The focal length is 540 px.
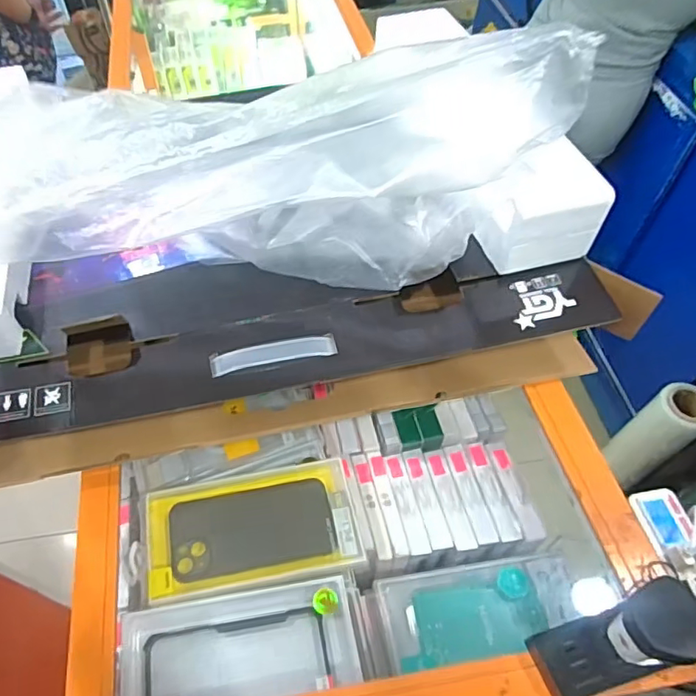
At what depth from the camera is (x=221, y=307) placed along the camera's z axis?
2.127 ft

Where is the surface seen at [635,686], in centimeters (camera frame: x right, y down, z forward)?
(19.4, 23.5, 39.0)

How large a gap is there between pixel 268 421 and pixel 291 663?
0.204m

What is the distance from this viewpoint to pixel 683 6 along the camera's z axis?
1.273 meters

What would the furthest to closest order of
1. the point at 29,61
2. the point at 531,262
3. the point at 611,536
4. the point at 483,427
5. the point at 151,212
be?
1. the point at 29,61
2. the point at 483,427
3. the point at 531,262
4. the point at 611,536
5. the point at 151,212

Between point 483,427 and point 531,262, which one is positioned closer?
point 531,262

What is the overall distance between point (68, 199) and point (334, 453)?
1.155 ft

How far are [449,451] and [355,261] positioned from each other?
23.5 centimetres

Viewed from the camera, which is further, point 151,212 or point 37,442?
point 37,442

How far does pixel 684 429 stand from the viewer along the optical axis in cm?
137.4

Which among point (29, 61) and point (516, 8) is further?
point (516, 8)

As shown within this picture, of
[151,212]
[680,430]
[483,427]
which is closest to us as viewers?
[151,212]

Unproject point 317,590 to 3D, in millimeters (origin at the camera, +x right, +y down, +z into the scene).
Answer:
(-29, 206, 450)

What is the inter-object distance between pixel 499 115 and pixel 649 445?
1.389 meters

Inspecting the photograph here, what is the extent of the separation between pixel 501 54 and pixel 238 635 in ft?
1.535

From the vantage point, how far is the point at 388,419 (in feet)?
1.975

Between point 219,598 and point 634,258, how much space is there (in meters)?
1.546

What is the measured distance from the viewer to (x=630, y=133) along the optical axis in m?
1.529

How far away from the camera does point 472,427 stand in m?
0.604

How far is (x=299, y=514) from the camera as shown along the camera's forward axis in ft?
1.615

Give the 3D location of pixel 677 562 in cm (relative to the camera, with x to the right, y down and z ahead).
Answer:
(24.5, 16.6, 43.9)

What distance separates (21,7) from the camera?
141.6 cm

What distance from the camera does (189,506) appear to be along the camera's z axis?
49.3 cm
